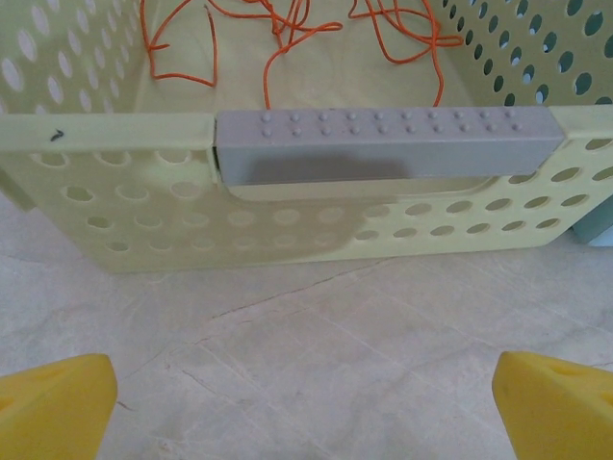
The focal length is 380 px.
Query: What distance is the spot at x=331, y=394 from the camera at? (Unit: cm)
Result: 13.0 centimetres from the camera.
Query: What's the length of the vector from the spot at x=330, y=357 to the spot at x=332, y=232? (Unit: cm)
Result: It comes to 4.5 centimetres.
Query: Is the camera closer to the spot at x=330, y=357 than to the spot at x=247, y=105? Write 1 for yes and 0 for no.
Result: 1
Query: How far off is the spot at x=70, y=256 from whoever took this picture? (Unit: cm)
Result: Maybe 15.1 centimetres.
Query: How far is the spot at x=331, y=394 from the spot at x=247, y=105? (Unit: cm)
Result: roughly 15.1 centimetres
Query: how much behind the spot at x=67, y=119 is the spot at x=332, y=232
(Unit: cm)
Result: It's 5.4 centimetres farther away.
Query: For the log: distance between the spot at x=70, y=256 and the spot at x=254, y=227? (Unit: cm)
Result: Close to 8.4 centimetres.
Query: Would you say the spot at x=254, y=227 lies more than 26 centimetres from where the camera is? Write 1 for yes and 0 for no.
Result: 0
